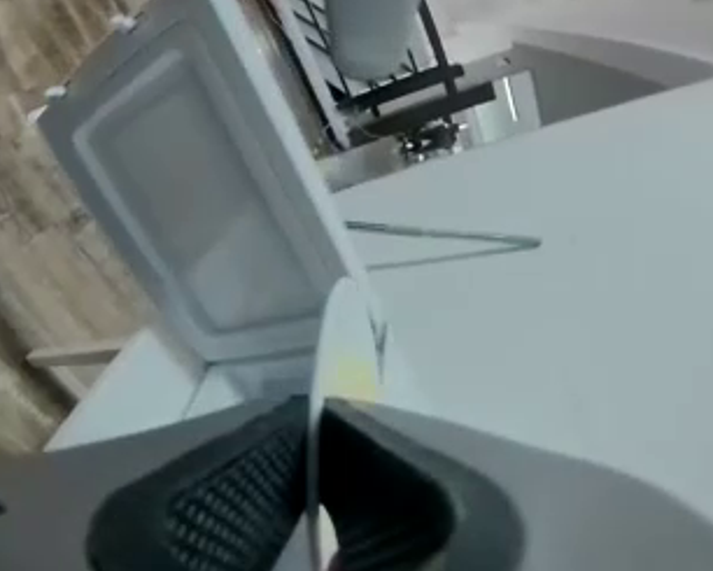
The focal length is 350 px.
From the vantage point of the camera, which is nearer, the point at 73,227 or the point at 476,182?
the point at 73,227

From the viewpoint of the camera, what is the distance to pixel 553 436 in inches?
20.02

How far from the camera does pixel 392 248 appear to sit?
105.6cm

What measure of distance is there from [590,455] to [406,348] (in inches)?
15.54

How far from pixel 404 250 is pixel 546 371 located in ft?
1.758

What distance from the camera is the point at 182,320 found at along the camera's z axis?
1.219 feet

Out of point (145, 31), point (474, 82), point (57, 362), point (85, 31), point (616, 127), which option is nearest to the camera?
point (145, 31)

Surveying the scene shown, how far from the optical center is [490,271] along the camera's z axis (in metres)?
0.825

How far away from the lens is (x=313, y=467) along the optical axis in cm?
10.6

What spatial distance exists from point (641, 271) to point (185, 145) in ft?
2.741

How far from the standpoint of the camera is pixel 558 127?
4.044 feet

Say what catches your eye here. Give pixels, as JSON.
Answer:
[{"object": "plate", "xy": [343, 341]}]

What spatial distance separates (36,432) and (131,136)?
0.629 metres

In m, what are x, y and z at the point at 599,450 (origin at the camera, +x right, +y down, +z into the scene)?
(0.355, 0.253, 0.462)

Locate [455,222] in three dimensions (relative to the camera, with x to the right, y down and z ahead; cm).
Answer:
(29.8, -18.2, 103.2)

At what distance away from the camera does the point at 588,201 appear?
2.820ft

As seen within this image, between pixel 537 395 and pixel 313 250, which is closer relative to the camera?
pixel 313 250

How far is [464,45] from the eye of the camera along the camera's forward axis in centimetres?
389.0
